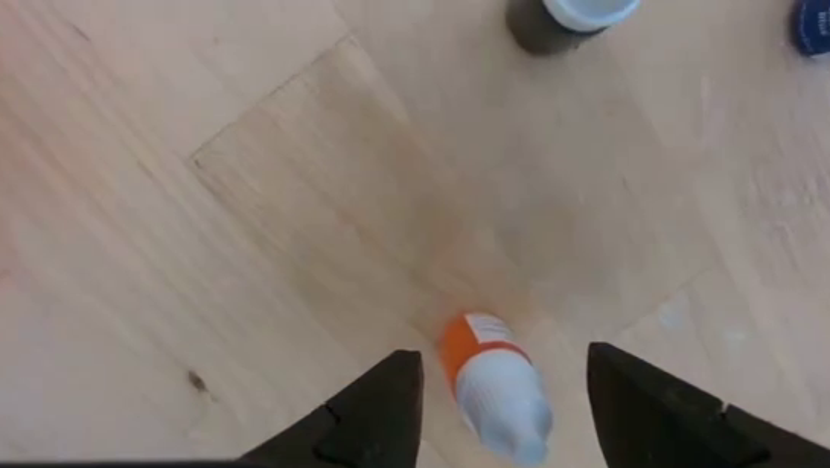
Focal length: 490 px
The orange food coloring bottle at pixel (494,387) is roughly 1.7 cm across.
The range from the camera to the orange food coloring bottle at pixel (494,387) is 9.4 cm.
